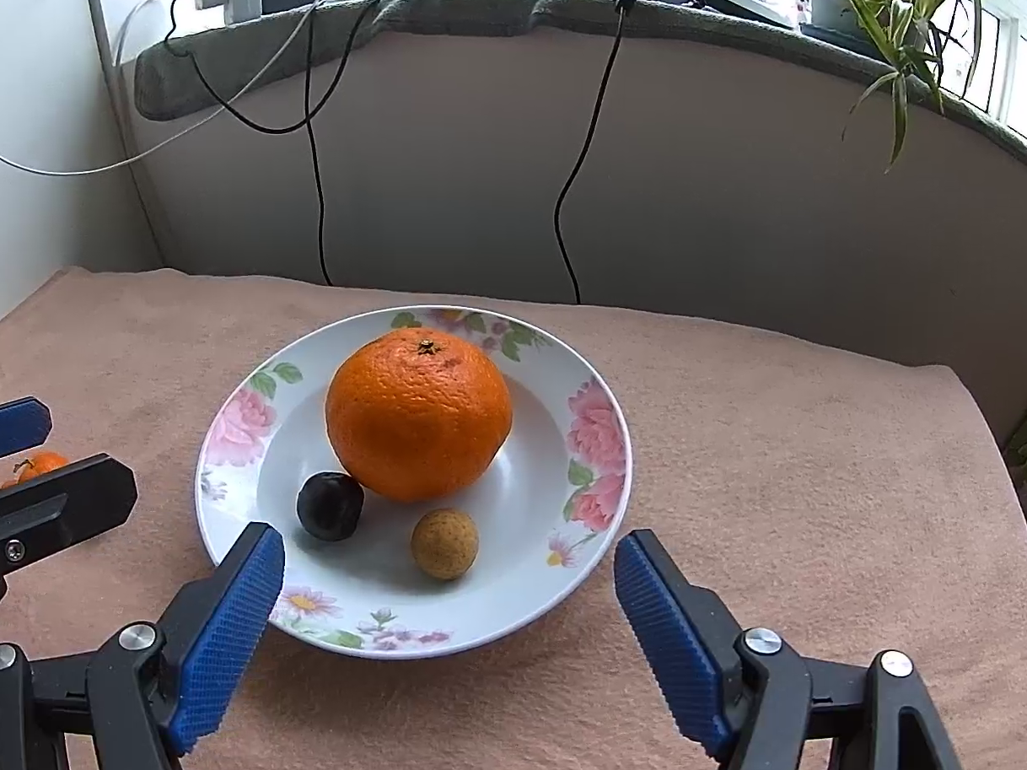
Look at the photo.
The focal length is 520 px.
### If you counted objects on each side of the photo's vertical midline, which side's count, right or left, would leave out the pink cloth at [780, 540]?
left

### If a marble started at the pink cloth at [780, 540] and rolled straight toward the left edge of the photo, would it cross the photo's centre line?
yes

